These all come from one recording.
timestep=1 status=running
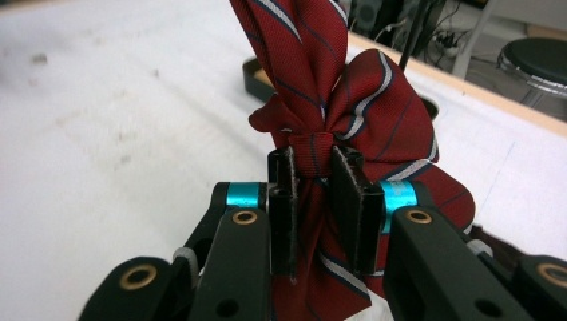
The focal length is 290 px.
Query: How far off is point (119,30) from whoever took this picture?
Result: 43.3 cm
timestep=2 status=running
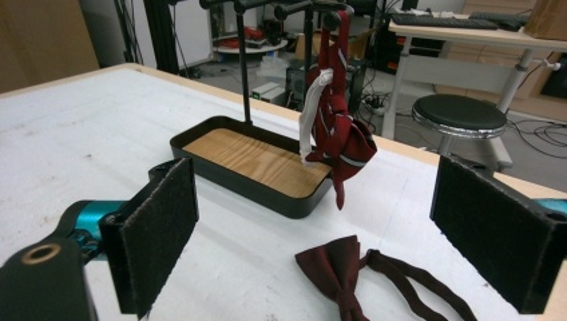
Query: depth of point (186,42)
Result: 235.7 cm
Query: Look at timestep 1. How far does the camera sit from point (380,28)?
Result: 152.2 cm
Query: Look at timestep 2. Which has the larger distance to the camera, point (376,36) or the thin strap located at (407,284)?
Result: point (376,36)
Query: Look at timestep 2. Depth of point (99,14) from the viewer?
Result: 199.1 cm
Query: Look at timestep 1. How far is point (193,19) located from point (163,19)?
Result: 4.7 cm
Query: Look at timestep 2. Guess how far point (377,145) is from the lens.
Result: 44.4 cm
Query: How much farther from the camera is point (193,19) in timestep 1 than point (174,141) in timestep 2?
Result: 9.9 cm
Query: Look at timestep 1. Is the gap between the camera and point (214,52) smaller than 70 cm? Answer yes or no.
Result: yes
